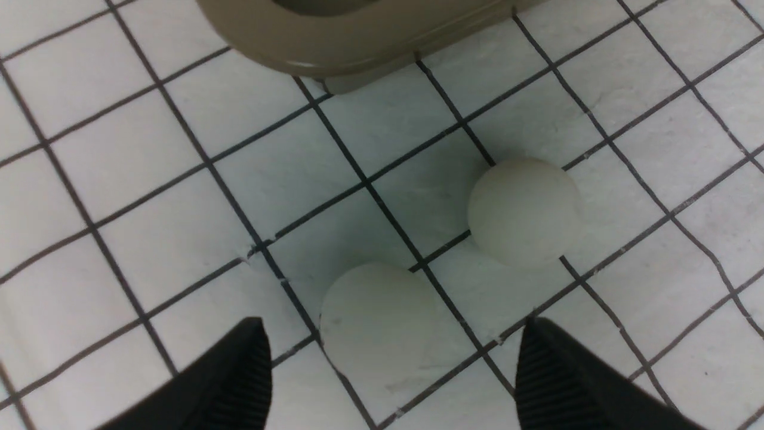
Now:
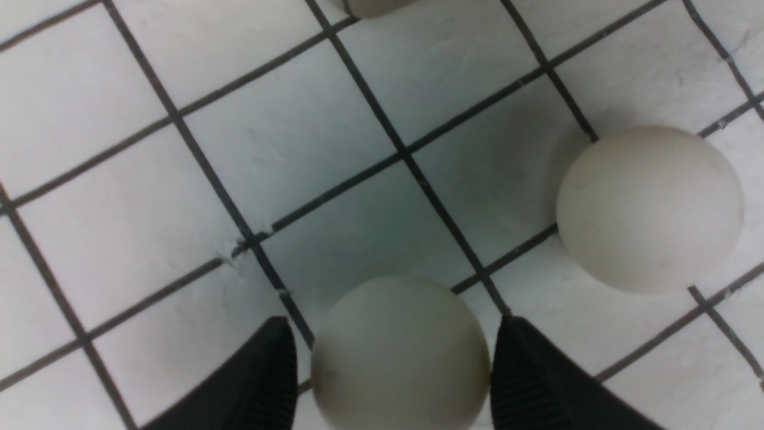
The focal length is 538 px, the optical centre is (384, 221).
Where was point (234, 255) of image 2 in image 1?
[249, 256]
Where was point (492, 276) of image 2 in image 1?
[429, 264]
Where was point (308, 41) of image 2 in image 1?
[299, 110]
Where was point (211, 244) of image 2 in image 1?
[233, 249]
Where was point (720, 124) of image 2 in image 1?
[585, 156]
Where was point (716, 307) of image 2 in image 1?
[587, 281]
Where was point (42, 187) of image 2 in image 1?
[115, 213]
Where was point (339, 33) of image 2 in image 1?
[320, 104]
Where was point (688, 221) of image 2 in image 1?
[545, 214]
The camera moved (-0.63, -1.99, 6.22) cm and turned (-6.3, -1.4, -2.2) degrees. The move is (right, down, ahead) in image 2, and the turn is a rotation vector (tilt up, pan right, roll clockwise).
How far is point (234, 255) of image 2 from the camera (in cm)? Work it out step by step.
Same point in image 1: (249, 256)
Lens distortion: small
With the camera's turn undone = (249, 256) rotated by (6.3, 1.4, 2.2) degrees = (263, 192)
Shift in y = 192 - 255 = -63 px
Pixels from centre = 192 - 221 = -29 px
Depth = (focal length * move down - pixels from centre * move ahead) / shift = (538 * (-1.99) - (-29) * 6.22) / (-63) = (-1070.62 - (-180.38)) / (-63) = -890.24 / (-63) = 14.1 cm
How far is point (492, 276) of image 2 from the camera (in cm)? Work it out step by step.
Same point in image 1: (429, 264)
Lens distortion: small
With the camera's turn undone = (429, 264) rotated by (6.3, 1.4, 2.2) degrees = (442, 207)
Shift in y = 207 - 276 = -69 px
Pixels from centre = 207 - 221 = -14 px
Depth = (focal length * move down - pixels from centre * move ahead) / shift = (538 * (-1.99) - (-14) * 6.22) / (-69) = (-1070.62 - (-87.08)) / (-69) = -983.54 / (-69) = 14.3 cm
